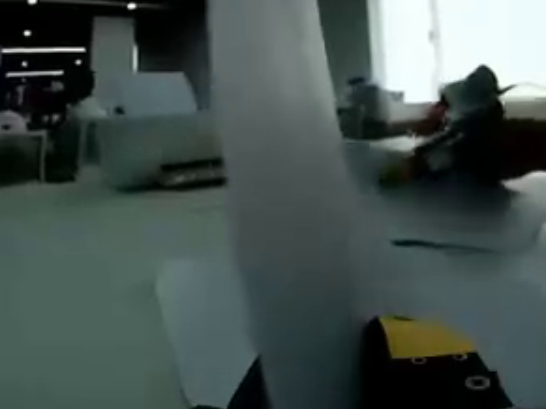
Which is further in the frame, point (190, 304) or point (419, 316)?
point (190, 304)

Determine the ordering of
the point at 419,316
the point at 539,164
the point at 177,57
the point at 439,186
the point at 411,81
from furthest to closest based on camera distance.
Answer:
1. the point at 177,57
2. the point at 411,81
3. the point at 439,186
4. the point at 539,164
5. the point at 419,316

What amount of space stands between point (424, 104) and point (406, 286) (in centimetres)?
279.1

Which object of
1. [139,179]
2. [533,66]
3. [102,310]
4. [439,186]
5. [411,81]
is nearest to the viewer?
[102,310]

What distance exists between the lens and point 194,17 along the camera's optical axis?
16.978 ft

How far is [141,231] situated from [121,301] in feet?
0.67

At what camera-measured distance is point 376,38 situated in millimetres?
2956

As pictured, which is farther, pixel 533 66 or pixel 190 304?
pixel 533 66

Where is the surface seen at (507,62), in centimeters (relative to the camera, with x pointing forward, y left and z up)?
(214.8, -152.9, 90.3)

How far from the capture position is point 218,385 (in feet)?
0.59

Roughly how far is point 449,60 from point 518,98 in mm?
611

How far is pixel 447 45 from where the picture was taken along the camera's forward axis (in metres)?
2.49

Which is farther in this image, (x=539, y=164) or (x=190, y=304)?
(x=539, y=164)

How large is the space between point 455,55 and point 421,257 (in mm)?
2680

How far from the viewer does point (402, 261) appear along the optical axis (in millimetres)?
308

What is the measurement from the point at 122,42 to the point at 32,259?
235.78 inches

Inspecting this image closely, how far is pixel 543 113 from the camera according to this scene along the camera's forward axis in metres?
2.01

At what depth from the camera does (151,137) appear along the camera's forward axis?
786mm

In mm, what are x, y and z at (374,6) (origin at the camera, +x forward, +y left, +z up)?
(2911, -806, 1635)

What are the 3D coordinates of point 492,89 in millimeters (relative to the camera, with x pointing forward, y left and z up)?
(411, -264, 135)

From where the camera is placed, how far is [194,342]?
22.3 centimetres

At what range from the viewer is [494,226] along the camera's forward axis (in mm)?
357

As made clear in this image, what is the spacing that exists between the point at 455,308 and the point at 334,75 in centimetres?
338.3
